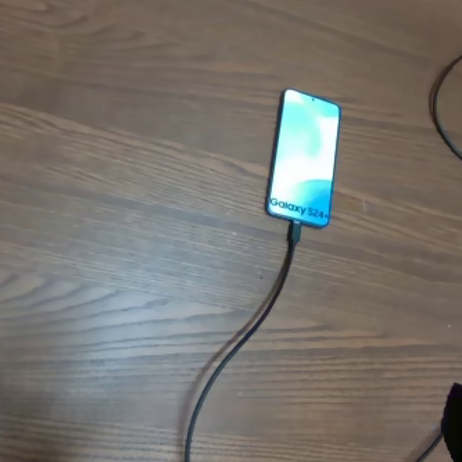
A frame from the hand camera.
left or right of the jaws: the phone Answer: right
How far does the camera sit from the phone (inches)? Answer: 20.0
